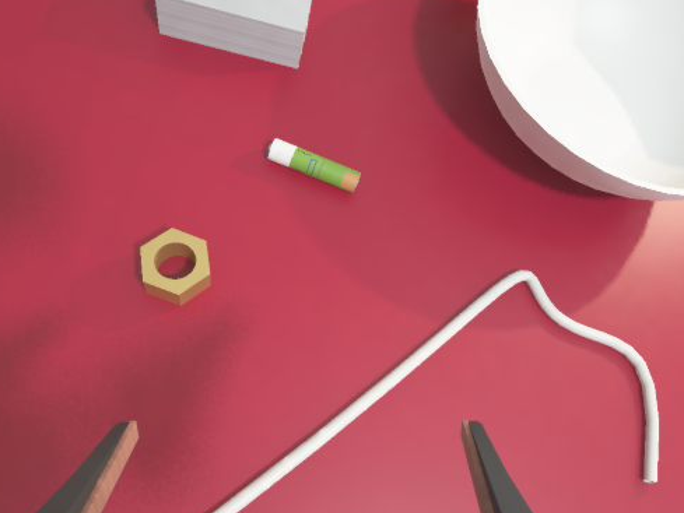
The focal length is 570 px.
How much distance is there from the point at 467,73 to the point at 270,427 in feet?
0.728

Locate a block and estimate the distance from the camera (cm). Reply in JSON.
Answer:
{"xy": [232, 11], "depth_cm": 27.4}

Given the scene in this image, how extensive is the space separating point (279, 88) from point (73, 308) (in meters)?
0.144

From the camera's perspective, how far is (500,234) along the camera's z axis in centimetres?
28.4

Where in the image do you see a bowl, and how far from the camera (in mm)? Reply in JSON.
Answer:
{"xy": [627, 66], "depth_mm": 343}

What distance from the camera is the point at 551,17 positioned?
33.6 centimetres

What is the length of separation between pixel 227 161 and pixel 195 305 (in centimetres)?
7.2

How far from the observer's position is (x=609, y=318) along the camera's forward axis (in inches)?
10.89

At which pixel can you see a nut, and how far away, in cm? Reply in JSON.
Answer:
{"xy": [171, 249], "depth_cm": 24.0}

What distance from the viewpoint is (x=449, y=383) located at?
0.812ft

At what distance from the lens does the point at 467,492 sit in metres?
0.230

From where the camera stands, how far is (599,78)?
1.108 ft

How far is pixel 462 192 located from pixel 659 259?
113 millimetres

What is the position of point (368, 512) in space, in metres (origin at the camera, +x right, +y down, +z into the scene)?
(0.010, 0.099, 0.220)

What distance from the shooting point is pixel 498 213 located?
0.948 ft

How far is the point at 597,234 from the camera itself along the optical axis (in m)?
0.296

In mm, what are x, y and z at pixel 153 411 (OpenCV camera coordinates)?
(-72, 59, 220)

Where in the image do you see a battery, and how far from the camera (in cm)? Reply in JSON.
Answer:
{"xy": [314, 165], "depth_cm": 26.7}
